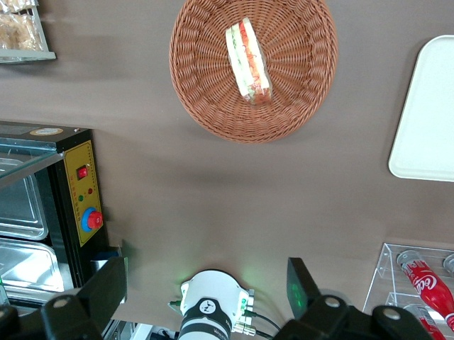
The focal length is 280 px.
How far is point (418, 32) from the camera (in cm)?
47.6
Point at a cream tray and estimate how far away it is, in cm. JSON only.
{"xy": [429, 114], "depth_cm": 52.2}
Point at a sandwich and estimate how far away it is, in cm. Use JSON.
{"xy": [250, 62], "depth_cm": 44.3}
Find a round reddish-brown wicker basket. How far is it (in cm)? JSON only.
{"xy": [301, 66], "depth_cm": 51.3}
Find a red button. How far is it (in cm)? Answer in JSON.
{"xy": [82, 172], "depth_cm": 61.0}
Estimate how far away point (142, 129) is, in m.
0.617
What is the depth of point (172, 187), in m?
0.664
